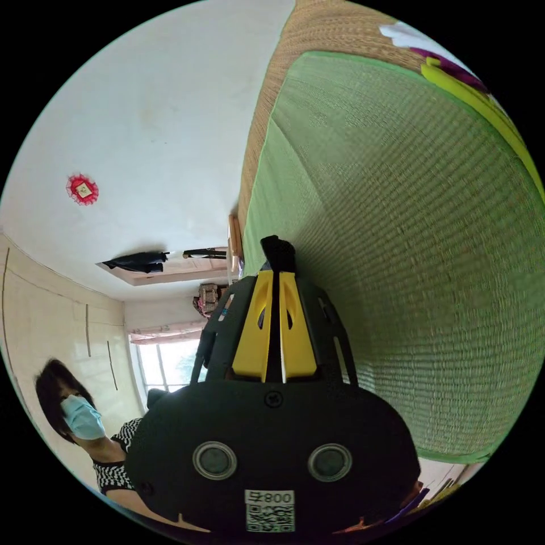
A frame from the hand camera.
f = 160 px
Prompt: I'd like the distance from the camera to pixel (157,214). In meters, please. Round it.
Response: It's about 1.29 m away.

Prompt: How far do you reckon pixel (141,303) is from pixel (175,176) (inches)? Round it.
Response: The distance is about 179 in.

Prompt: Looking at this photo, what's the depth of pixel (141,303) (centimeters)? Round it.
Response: Estimated at 376 cm.

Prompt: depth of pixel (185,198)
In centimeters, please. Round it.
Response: Maybe 124 cm.

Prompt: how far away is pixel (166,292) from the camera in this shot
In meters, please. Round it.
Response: I'd estimate 3.63 m.

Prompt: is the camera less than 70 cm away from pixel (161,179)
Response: no

